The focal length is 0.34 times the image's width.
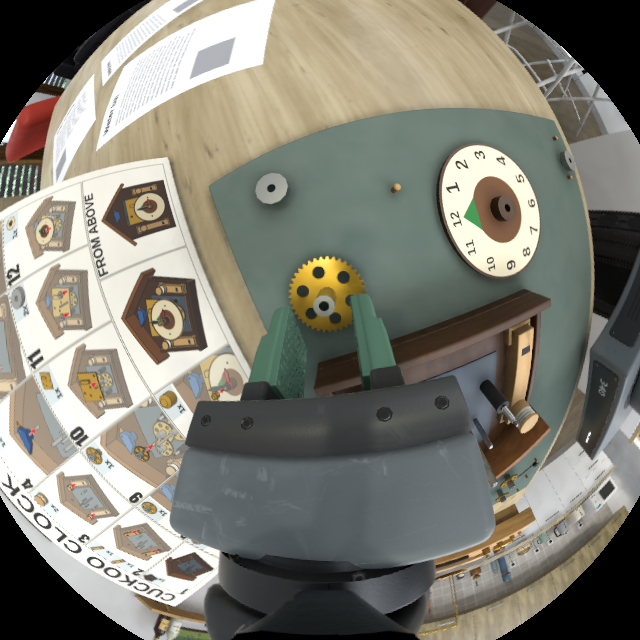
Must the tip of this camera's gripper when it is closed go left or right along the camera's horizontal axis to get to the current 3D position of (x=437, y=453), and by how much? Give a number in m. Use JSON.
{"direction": "right", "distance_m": 0.026}

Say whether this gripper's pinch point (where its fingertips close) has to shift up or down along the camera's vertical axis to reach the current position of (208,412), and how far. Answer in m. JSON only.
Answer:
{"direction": "down", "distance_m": 0.031}

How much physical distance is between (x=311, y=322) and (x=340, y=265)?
0.166 feet

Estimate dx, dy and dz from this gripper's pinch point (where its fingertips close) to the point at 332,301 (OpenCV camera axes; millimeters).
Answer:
(4, -15, 7)

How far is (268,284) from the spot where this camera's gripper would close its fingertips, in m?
0.071

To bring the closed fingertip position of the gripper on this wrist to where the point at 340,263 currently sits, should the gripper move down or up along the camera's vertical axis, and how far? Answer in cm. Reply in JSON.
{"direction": "up", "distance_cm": 4.5}

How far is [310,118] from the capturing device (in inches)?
5.23

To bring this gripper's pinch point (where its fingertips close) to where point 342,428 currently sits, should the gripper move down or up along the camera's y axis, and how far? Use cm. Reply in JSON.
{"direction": "down", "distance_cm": 2.8}

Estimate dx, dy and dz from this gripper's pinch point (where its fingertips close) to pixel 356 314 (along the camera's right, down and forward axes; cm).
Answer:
(1.4, -0.6, -2.8)

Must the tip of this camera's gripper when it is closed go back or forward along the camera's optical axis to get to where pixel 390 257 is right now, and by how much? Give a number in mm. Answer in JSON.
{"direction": "forward", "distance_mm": 28}

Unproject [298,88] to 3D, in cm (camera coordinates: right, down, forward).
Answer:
(-2.0, -21.3, 12.1)

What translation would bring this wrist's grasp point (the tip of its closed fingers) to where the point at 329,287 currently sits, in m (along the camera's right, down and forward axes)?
(0.003, -0.028, 0.034)

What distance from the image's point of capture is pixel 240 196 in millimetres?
153

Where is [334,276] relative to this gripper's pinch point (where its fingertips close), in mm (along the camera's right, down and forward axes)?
(7, -36, 31)

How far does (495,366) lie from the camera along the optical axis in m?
0.164

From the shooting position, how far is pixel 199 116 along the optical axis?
0.132 meters

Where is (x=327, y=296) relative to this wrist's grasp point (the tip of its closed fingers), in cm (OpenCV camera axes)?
(0.1, -1.8, 0.6)

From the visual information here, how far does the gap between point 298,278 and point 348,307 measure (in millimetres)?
44

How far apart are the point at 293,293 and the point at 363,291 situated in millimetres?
54

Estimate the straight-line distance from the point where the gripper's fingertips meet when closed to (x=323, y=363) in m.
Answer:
0.066
